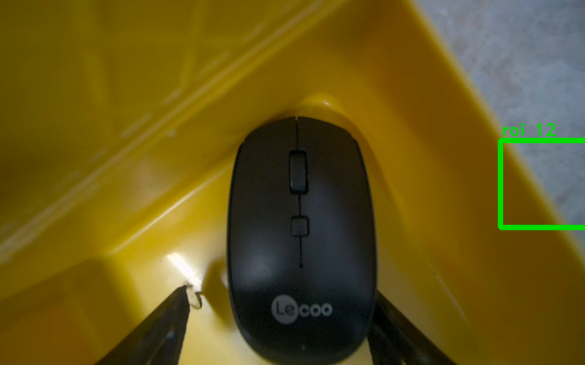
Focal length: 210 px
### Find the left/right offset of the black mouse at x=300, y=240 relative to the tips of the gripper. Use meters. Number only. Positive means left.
-0.006

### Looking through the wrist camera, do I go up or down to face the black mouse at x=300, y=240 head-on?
up

